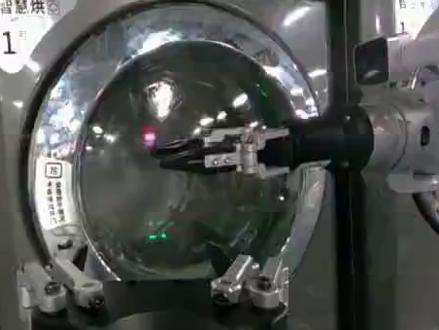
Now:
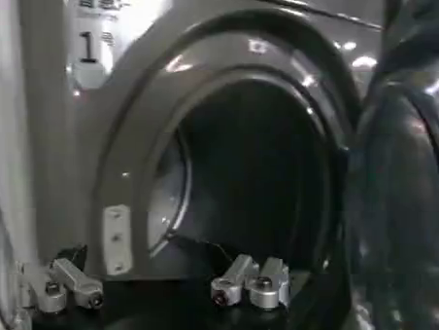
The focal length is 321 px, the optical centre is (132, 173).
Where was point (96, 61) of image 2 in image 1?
[16, 52]
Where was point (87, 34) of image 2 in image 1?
[8, 33]
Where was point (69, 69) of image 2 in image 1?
out of view
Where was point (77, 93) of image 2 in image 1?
[4, 76]
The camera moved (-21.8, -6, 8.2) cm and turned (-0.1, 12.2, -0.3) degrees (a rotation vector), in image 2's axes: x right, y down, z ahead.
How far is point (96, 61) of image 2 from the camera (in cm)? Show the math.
Match in image 1: (16, 52)
Lens distortion: small
Corrected for the turn = (16, 52) rotated by (0.1, -12.2, 0.3) degrees = (-68, 37)
Shift in x = -68 − 96 = -164 px
Pixels from centre = -68 − 132 = -200 px
Depth = (focal length × move right − pixels from centre × move ahead) / shift = (321 × (-21.8) − (-200) × 8.2) / (-164) = (-6997.8 − (-1640)) / (-164) = -5357.8 / (-164) = 32.7 cm
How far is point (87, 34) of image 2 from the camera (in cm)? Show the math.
Match in image 1: (8, 33)
Lens distortion: small
Corrected for the turn = (8, 33) rotated by (0.1, -12.2, 0.3) degrees = (-78, 15)
Shift in x = -78 − 87 = -165 px
Pixels from centre = -78 − 132 = -210 px
Depth = (focal length × move right − pixels from centre × move ahead) / shift = (321 × (-21.8) − (-210) × 8.2) / (-165) = (-6997.8 − (-1722)) / (-165) = -5275.8 / (-165) = 32.0 cm
